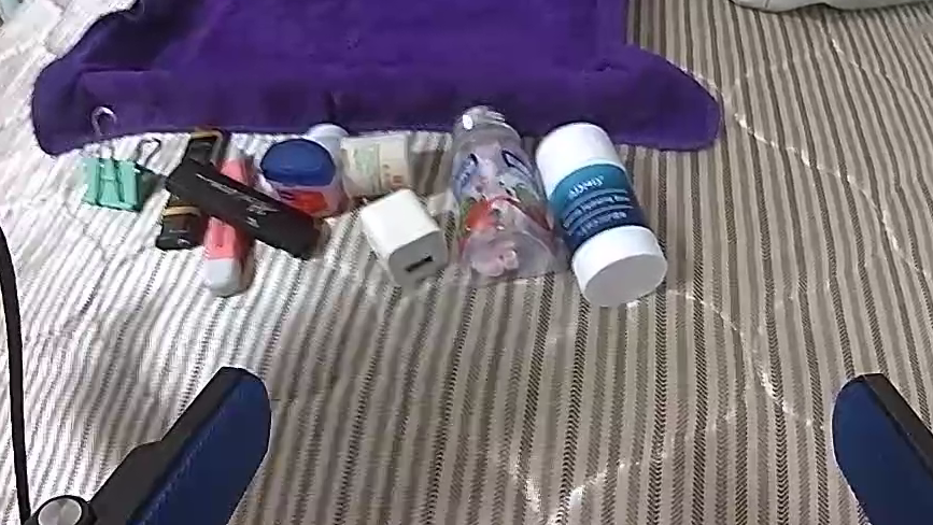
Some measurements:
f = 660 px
Prompt: Suppose the white charger cube at (406, 250) is centered in the frame; which way should the camera turn to center the green binder clip instead, left or right?
Response: Left

Prompt: If a scanner bar swept this photo starting at its right side, which would it pass over later, the white-blue tube or the blue-capped jar?
Response: The blue-capped jar

Prompt: With the gripper at the image centre, which of its sides is less likely to bump the blue-capped jar, left or right?
Response: Right

Prompt: Which direction, right or left, would the white charger cube at (406, 250) need to go to end up on the other side of the green binder clip as seen by the camera?
Response: Left

